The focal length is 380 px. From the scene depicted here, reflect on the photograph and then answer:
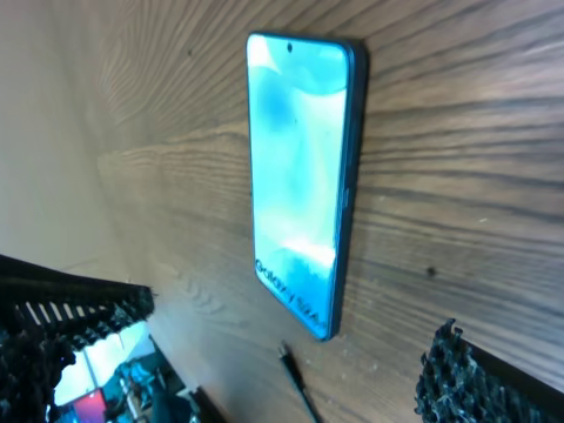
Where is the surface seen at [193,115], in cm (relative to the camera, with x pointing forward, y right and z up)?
(29.8, -7.1, 7.6)

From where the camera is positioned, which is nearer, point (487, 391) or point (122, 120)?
point (487, 391)

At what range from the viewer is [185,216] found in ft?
1.27

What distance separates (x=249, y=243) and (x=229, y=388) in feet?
0.76

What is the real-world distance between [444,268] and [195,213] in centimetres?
25.3

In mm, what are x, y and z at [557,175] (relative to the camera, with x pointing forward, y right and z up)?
(109, 73, 10)

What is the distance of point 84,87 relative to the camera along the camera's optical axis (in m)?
0.69

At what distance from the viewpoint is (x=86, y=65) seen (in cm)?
60.7

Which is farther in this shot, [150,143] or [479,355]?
[150,143]

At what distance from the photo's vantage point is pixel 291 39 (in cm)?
16.7

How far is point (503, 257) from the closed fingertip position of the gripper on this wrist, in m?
0.09

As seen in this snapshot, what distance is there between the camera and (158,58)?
32.6 centimetres

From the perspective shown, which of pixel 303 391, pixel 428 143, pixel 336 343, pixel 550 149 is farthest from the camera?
pixel 303 391

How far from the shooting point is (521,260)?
12.4 centimetres

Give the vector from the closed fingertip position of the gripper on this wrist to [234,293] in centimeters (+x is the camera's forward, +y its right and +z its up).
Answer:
(23.7, -3.3, -3.7)

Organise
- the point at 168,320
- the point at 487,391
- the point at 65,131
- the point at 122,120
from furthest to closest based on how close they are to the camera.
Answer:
the point at 65,131 > the point at 168,320 > the point at 122,120 > the point at 487,391

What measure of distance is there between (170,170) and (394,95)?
0.28 metres

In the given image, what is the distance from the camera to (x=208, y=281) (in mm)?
382

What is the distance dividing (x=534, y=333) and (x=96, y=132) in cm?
74.1

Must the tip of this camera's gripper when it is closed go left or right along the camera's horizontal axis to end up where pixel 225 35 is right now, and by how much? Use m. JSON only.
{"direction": "left", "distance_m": 0.025}

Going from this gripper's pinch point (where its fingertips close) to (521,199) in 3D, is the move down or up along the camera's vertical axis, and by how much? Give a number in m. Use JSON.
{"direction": "up", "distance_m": 0.038}

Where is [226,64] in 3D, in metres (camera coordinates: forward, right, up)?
(0.234, -0.035, 0.092)

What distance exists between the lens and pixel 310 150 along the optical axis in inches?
6.97

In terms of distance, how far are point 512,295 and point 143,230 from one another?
53.5 cm

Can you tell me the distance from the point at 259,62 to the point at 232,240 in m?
0.15

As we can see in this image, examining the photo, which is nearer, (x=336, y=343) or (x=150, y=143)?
(x=336, y=343)

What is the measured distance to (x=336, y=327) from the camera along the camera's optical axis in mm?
213
